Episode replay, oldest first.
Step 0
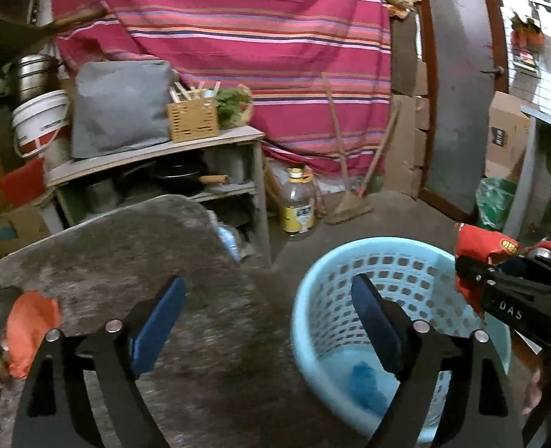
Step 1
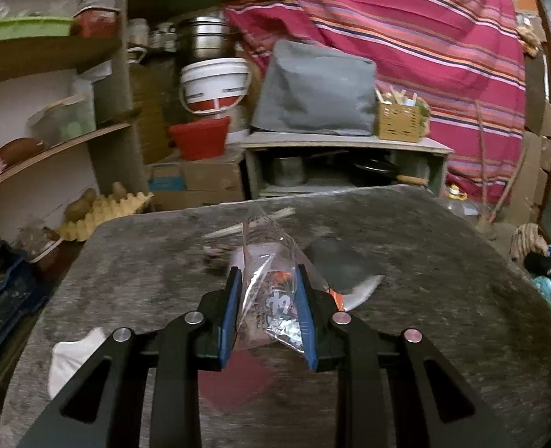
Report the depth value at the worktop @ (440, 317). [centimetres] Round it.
~20 centimeters.
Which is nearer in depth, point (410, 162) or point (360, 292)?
Point (360, 292).
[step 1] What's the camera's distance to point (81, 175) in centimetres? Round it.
~67 centimeters.
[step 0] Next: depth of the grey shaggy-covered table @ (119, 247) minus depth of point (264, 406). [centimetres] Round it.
~17 centimeters.
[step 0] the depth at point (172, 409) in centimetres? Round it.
~13 centimeters.
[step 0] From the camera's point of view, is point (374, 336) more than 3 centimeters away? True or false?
True.
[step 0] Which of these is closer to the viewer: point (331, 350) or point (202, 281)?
Point (202, 281).
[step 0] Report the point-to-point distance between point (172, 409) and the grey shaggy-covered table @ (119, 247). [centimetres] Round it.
~26 centimeters.
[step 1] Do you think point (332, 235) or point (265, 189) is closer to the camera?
Point (332, 235).
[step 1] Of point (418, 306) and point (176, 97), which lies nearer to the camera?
Point (418, 306).
